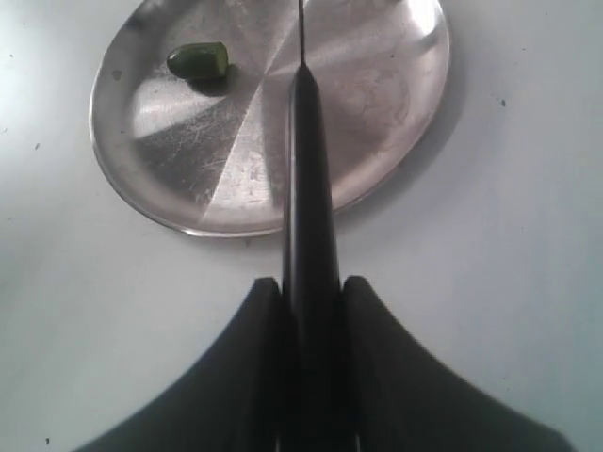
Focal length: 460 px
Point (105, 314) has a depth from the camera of 29.8 centimetres.
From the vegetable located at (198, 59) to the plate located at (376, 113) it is 13.6 centimetres.
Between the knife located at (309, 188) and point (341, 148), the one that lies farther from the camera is point (341, 148).
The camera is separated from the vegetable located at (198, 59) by 34.0 centimetres.
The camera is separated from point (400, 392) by 6.9 centimetres.
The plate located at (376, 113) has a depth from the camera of 31.2 centimetres.
